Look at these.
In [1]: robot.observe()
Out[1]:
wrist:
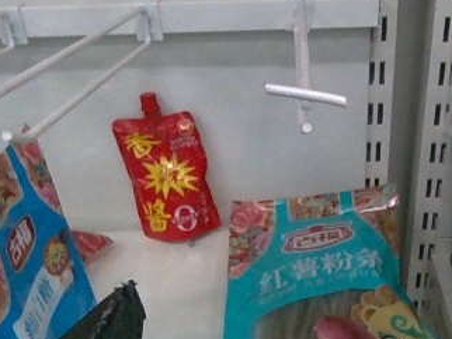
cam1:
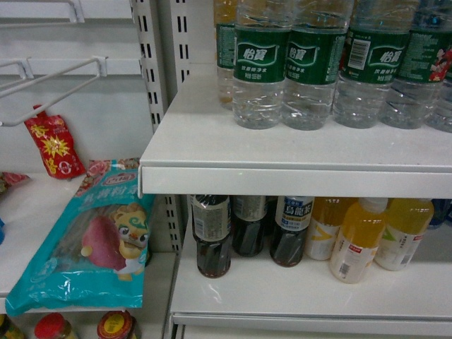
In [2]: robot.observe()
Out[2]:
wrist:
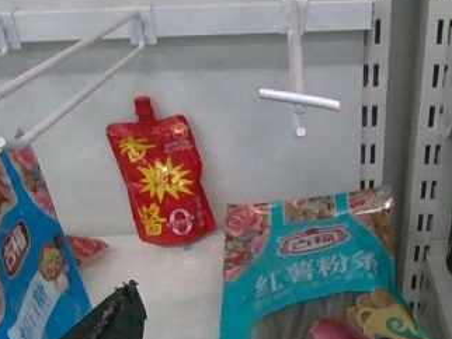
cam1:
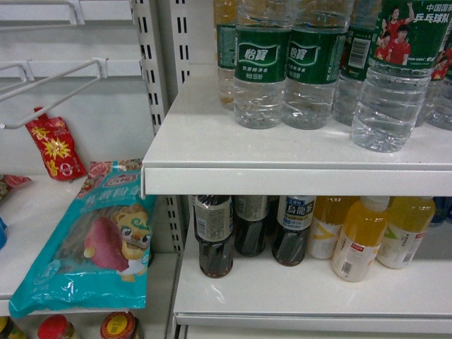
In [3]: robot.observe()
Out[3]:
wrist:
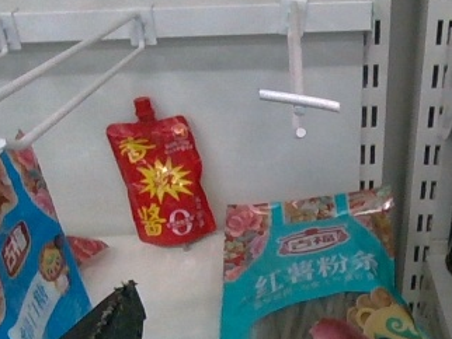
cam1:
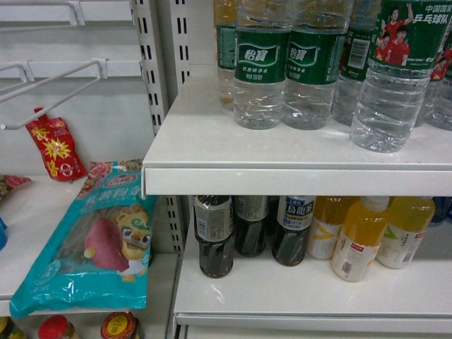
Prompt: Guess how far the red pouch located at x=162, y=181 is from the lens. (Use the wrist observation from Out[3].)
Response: 660 mm from the camera.

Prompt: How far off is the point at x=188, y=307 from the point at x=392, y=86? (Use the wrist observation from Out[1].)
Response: approx 326 mm

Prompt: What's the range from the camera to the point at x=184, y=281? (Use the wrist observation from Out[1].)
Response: Depth: 622 mm.

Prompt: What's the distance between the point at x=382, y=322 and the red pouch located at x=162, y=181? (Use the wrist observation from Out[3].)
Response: Best guess: 302 mm.

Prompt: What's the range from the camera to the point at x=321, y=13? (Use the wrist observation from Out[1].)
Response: It's roughly 549 mm from the lens.

